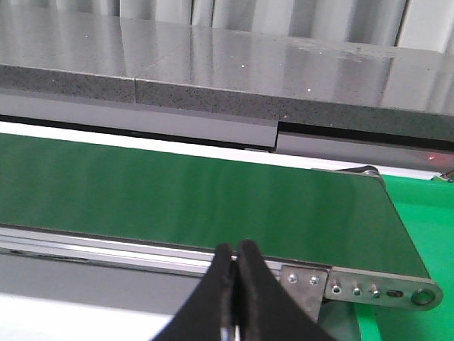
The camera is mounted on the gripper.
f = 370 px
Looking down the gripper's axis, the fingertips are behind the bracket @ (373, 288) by 126 millimeters.
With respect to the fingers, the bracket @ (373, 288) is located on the right.
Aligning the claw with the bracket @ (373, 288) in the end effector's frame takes 96 millimeters right and 104 millimeters down.
